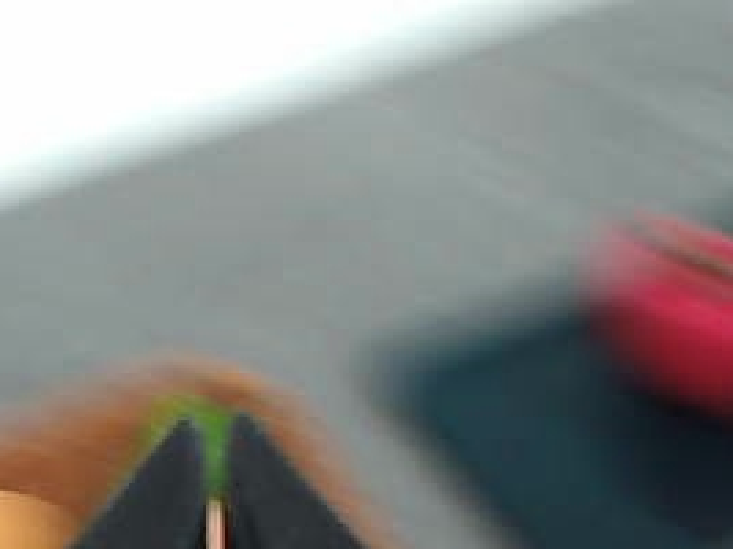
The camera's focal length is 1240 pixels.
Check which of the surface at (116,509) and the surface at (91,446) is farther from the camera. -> the surface at (91,446)
